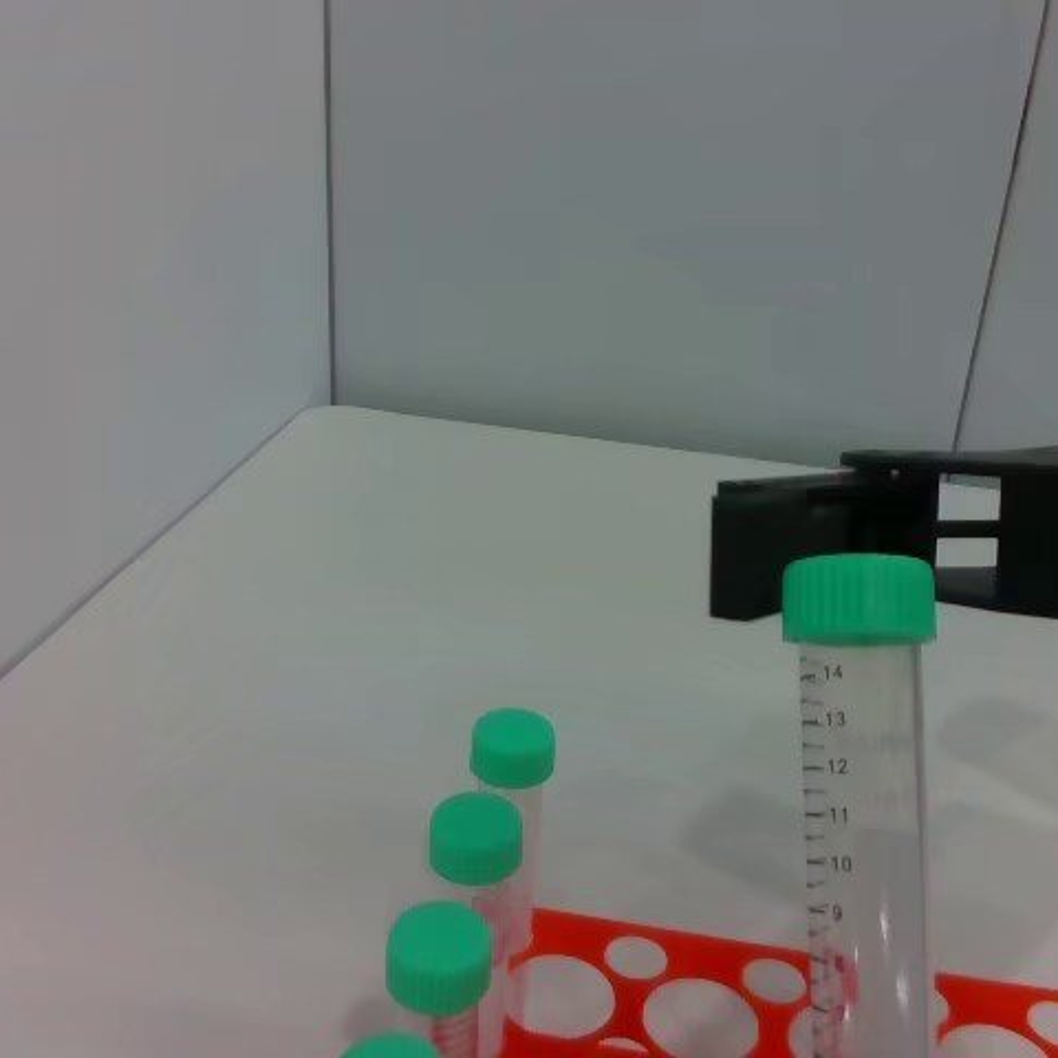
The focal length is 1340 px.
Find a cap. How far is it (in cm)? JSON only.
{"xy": [439, 942], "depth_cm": 26.3}
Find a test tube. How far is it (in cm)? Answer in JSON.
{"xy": [474, 836], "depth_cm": 29.3}
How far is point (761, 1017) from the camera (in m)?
0.34
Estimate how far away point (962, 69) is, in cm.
73.1
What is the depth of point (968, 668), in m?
0.61
